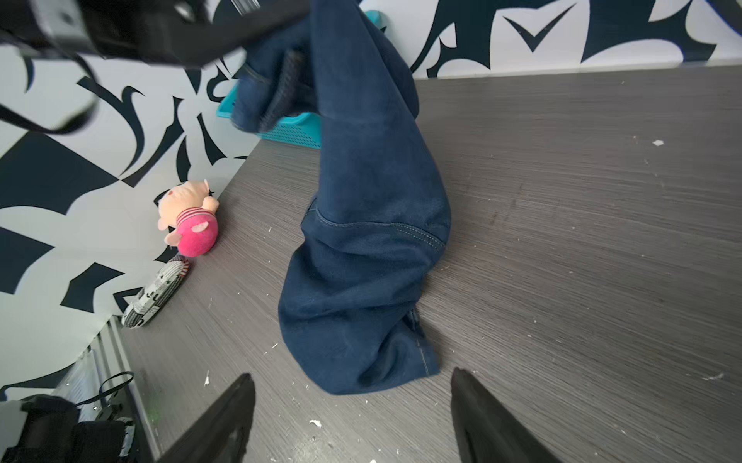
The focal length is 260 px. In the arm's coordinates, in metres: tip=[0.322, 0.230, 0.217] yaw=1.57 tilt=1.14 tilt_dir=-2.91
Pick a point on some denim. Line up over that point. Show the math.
Denim: pixel (377, 219)
Where the gripper would land: (451, 410)
Error right in the picture ≈ -0.013 m
Error up in the picture ≈ 0.127 m
Picture right, in the arm's axes = (cos(yaw), sin(yaw)) = (cos(1.57), sin(1.57)) = (0.001, 1.000)
Picture up, in the arm's axes = (-sin(yaw), cos(yaw)) = (-1.000, 0.001)
Move = error right × picture right + error up × picture up = -0.013 × (0.001, 1.000) + 0.127 × (-1.000, 0.001) = (-0.127, -0.013) m
New position = tip + move = (0.322, 0.230) + (-0.127, -0.013) = (0.195, 0.217) m
Distance to move = √((-0.127)² + (-0.013)²) = 0.128 m
Lined up to begin with (within 0.02 m)? 0.128 ≥ 0.02, so no
